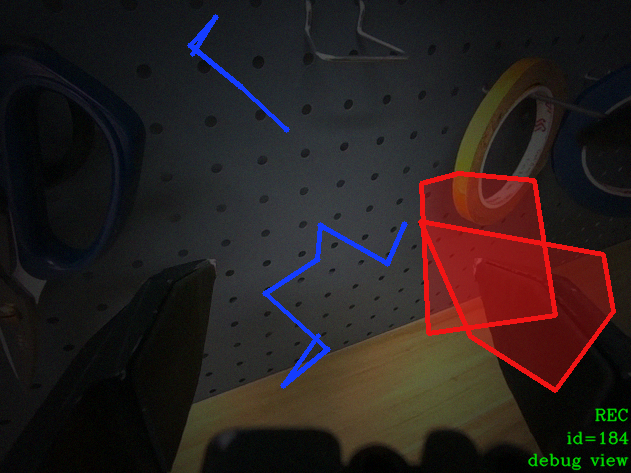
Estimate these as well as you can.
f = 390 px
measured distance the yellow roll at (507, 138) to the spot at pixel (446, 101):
69 mm.
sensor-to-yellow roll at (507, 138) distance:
272 mm.
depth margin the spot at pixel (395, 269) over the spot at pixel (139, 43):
165 mm.
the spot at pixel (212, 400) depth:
310 mm.
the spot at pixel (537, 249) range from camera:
397 mm.
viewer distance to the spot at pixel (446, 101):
234 mm.
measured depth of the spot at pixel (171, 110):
171 mm.
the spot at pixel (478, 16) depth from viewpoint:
209 mm.
